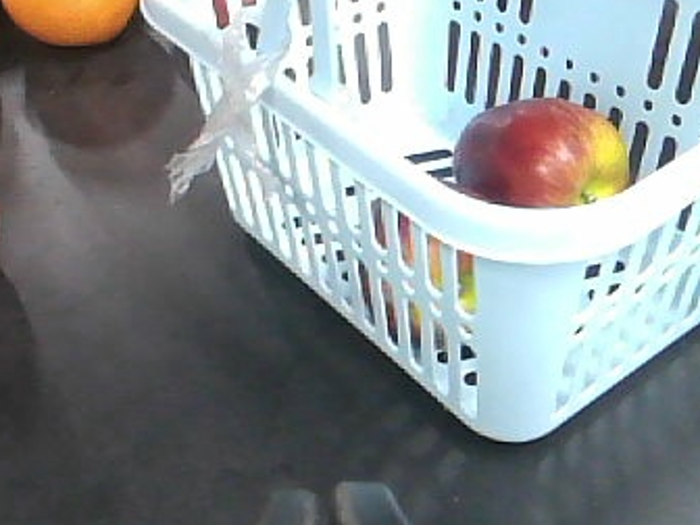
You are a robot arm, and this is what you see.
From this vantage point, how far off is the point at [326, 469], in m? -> Approximately 0.442 m.
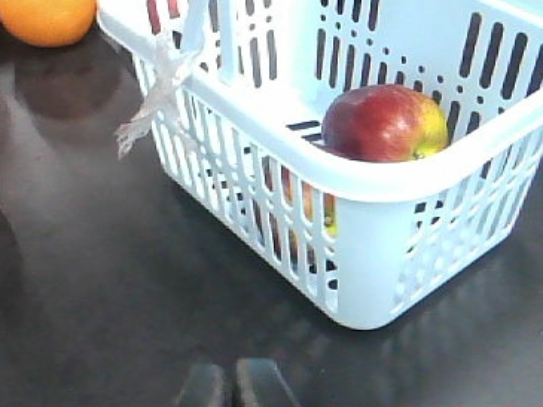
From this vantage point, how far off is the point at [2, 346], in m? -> Approximately 0.448 m.
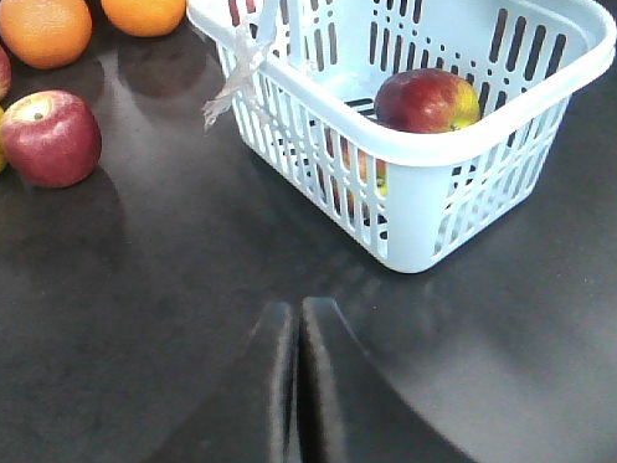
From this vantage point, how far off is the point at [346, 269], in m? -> Approximately 0.457 m.
